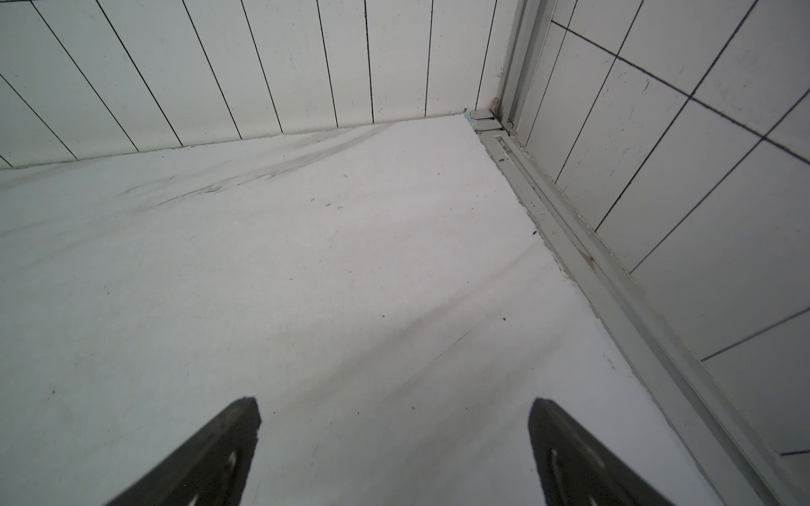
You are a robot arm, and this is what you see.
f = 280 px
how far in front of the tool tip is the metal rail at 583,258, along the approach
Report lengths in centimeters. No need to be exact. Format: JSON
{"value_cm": 15}
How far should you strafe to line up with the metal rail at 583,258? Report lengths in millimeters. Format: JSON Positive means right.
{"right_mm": 161}
